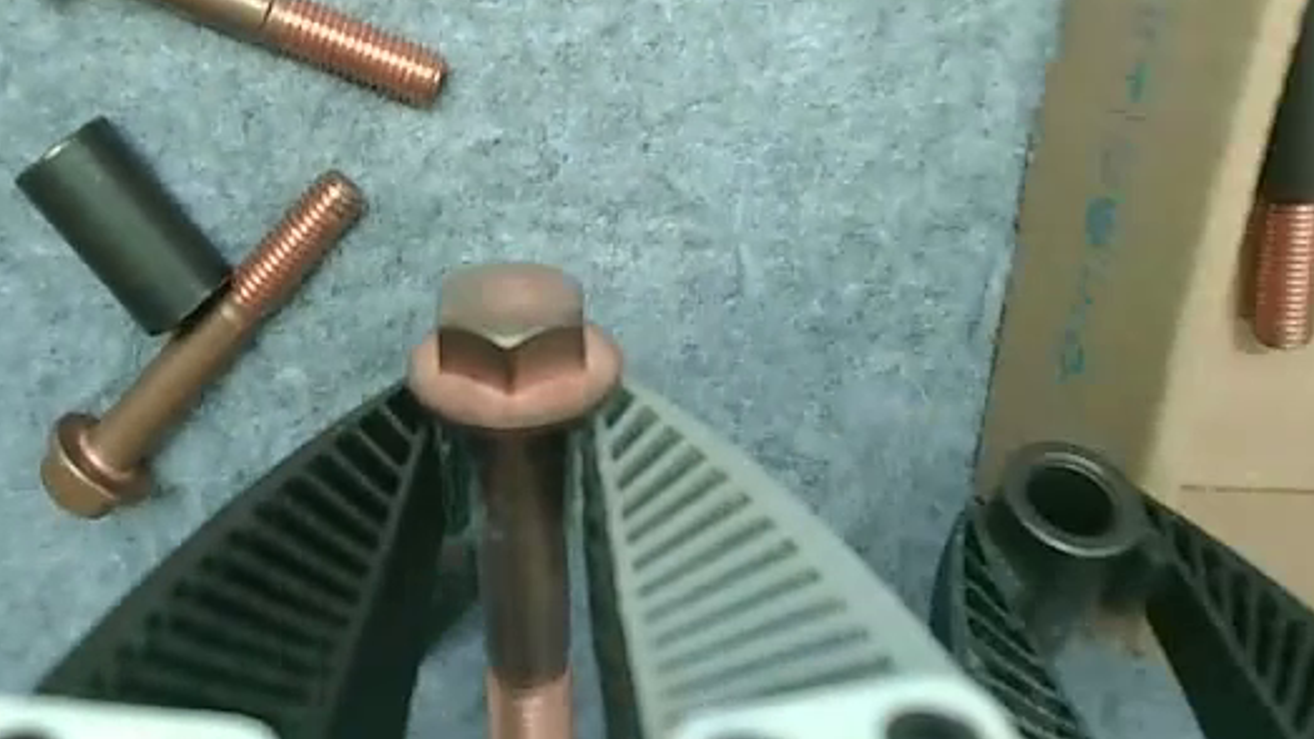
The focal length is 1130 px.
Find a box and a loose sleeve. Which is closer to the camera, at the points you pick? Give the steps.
Box: pixel (1202, 46), depth ≈ 15.5 cm
Loose sleeve: pixel (124, 227), depth ≈ 18.4 cm
Depths: 15.5 < 18.4
Answer: box
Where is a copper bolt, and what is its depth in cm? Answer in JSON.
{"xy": [518, 491], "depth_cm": 11.3}
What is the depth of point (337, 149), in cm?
19.7
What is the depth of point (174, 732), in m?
0.073
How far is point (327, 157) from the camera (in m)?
0.197
